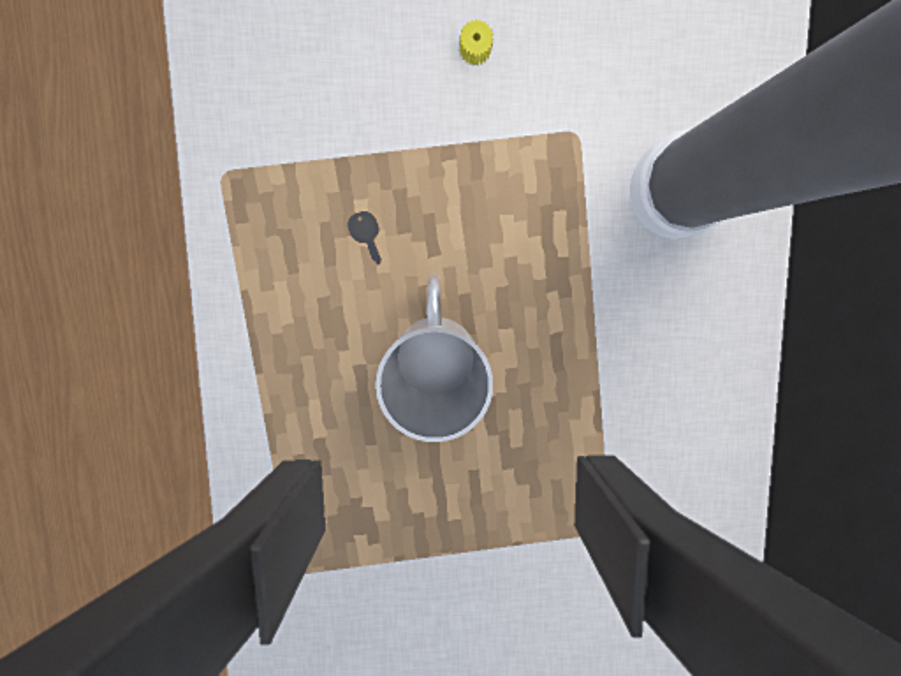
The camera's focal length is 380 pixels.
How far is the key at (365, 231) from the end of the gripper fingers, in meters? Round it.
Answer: Around 0.29 m.
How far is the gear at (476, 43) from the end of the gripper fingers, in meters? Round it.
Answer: Around 0.36 m.
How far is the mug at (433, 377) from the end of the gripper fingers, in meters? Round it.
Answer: Around 0.26 m.
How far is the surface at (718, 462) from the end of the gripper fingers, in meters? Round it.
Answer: Around 0.40 m.
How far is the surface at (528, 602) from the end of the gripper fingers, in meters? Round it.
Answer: Around 0.38 m.
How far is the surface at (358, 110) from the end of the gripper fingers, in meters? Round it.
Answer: Around 0.34 m.
